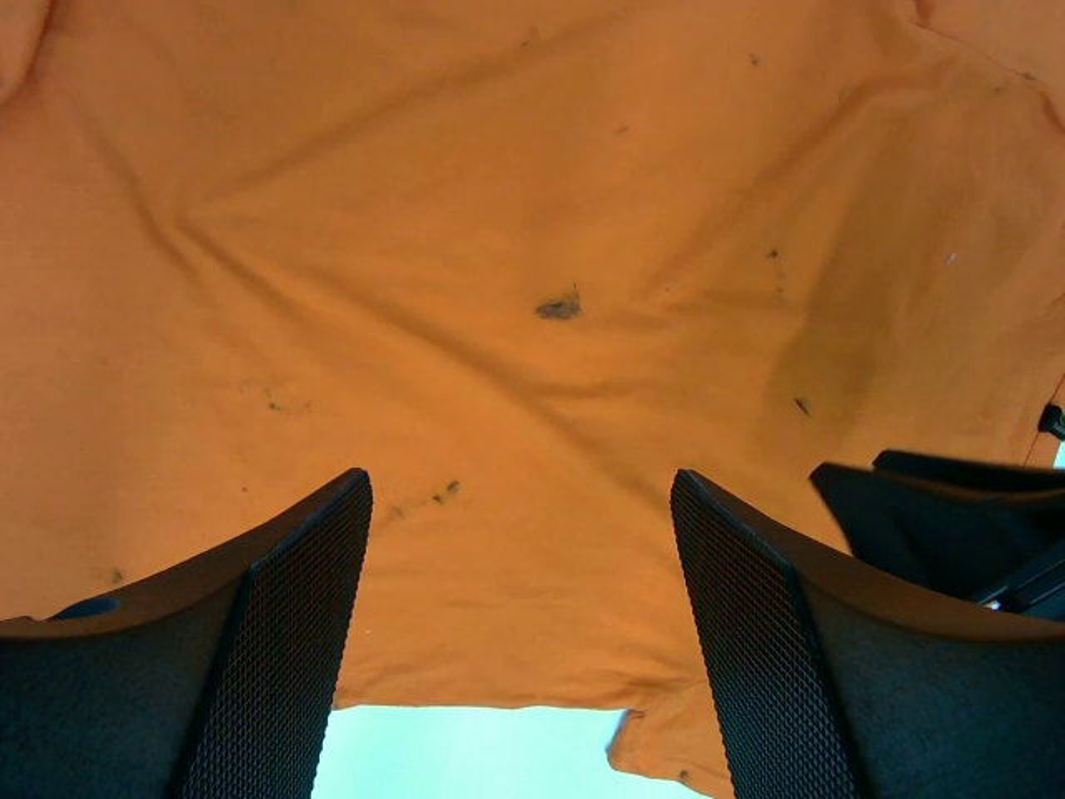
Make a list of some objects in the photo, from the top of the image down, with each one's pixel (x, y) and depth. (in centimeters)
1. orange cloth: [521, 267], 29.0 cm
2. black plastic object: [952, 528], 22.6 cm

